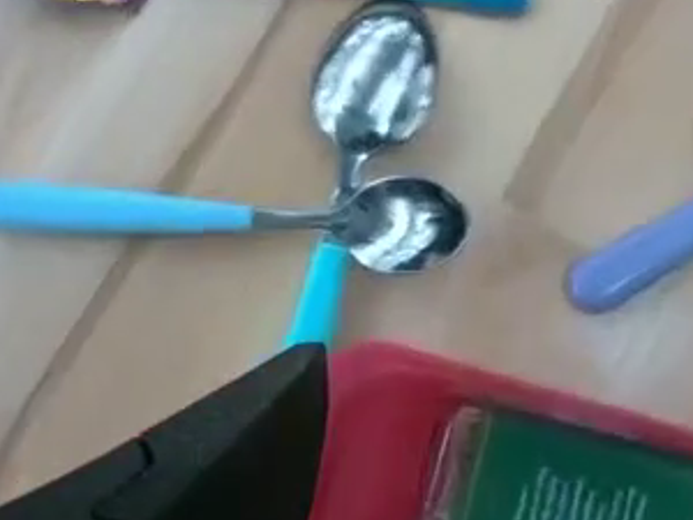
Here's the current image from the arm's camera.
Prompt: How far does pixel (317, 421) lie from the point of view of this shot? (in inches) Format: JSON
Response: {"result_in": 4.0}

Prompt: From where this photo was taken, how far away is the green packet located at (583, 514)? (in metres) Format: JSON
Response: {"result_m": 0.189}

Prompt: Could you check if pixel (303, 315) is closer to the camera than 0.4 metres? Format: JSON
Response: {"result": true}

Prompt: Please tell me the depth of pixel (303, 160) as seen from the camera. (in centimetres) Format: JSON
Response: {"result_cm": 24.9}

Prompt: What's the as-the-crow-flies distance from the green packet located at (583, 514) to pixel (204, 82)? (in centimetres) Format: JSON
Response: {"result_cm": 17.6}

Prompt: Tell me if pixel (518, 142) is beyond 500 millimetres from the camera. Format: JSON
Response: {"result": false}

